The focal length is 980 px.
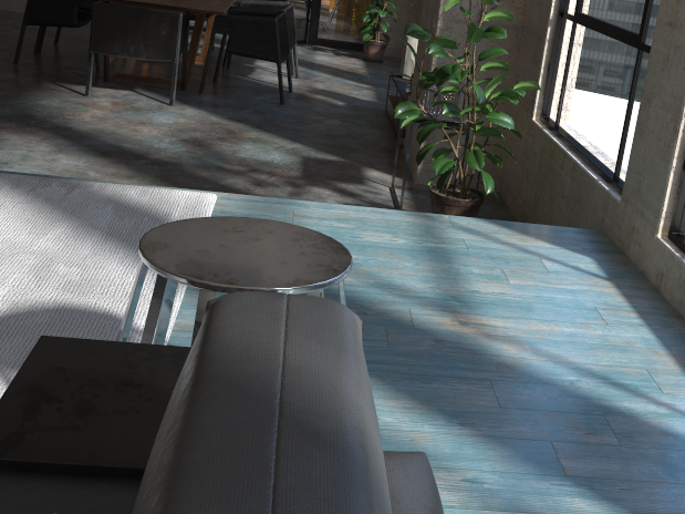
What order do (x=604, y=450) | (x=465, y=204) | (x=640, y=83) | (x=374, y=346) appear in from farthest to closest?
(x=465, y=204) → (x=640, y=83) → (x=374, y=346) → (x=604, y=450)

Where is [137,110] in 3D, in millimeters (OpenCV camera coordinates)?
(-1578, -1137, 7671)

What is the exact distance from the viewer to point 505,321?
3167 mm

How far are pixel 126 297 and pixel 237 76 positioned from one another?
6.91m

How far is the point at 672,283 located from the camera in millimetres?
3501

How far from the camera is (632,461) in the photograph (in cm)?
240

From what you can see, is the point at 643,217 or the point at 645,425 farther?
the point at 643,217

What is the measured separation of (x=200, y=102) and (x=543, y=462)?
6.38m

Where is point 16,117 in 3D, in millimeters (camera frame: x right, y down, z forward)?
(-2264, -971, 6968)

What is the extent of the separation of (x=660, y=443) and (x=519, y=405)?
372 mm

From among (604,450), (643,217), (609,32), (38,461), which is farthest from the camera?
(609,32)

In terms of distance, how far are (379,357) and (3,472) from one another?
4.86 ft

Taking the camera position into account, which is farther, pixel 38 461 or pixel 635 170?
pixel 635 170

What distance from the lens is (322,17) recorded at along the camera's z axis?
12545 mm

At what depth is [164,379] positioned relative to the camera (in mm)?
1709

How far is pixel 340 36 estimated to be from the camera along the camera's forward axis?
12.6 metres

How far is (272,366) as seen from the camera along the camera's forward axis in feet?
3.67

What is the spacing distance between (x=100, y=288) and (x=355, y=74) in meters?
7.98

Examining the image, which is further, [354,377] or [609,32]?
[609,32]

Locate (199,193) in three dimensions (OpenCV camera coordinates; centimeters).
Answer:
(-59, -27, 412)

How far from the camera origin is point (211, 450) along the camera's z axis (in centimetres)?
95

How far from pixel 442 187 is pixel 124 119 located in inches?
120

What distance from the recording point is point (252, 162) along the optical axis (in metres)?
6.56
